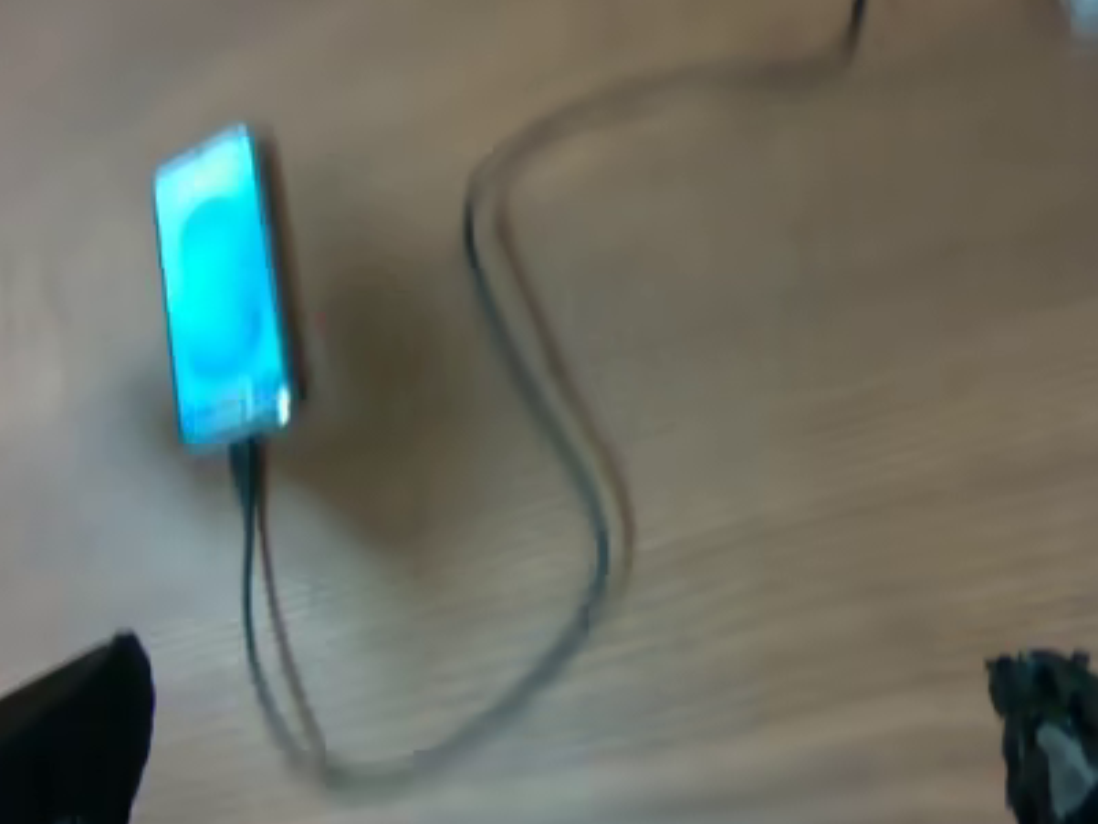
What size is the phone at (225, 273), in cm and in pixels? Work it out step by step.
Physical size ≈ 14.9 cm
Edge pixels: (211, 140), (244, 437)
Size in the image = √((244 - 211)² + (437 - 140)²) = 299 px
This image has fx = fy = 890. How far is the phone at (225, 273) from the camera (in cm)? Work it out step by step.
Distance from the camera = focal length × physical size / size in the image = 890 × 14.9 / 299 = 44.4 cm
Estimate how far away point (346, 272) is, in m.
0.402
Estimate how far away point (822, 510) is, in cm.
30.5
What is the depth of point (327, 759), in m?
0.364
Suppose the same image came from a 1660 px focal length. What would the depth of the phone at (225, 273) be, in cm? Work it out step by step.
Distance from the camera = focal length × physical size / size in the image = 1660 × 14.9 / 299 = 82.7 cm
